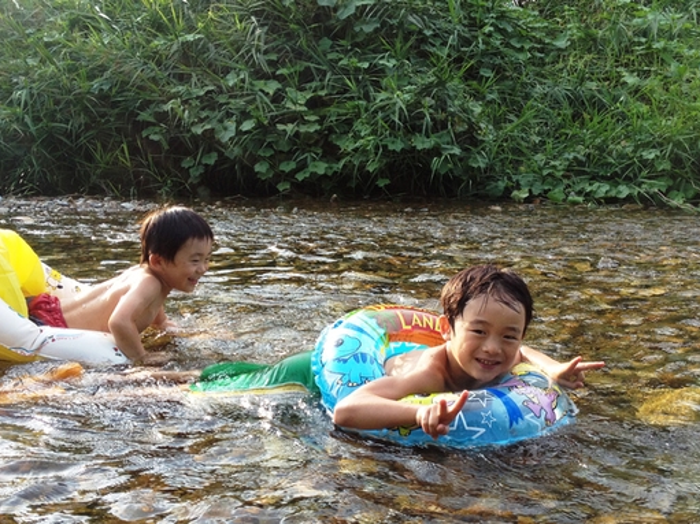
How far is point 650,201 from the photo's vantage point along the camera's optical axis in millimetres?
8384

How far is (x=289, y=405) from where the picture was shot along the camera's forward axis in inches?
132

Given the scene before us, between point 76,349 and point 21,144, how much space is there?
19.7 feet

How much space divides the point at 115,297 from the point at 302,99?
16.3 ft

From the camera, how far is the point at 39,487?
252 cm

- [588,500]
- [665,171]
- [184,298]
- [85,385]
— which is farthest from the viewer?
[665,171]

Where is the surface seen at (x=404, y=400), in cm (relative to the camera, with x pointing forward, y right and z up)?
(296, 18, -45)

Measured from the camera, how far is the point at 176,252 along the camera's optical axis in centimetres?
415

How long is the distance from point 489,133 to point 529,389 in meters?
6.16

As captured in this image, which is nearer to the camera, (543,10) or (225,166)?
(225,166)

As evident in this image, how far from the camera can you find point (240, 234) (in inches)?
279

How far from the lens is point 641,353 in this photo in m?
3.93

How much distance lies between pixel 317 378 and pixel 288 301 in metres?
1.70

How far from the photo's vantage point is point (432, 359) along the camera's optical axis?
3162mm

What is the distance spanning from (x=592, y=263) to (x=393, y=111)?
3.41 meters

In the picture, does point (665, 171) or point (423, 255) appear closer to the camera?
point (423, 255)

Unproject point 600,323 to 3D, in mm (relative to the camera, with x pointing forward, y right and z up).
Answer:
(4409, 1230, -303)

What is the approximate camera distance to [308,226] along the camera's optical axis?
24.4ft

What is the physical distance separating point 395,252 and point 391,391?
10.8ft

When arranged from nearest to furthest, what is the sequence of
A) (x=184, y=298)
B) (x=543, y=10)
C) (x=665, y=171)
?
(x=184, y=298) < (x=665, y=171) < (x=543, y=10)

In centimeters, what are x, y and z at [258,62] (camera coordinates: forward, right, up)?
(916, -92, 201)

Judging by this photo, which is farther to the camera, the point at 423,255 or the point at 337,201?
the point at 337,201

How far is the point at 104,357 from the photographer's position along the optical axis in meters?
4.02
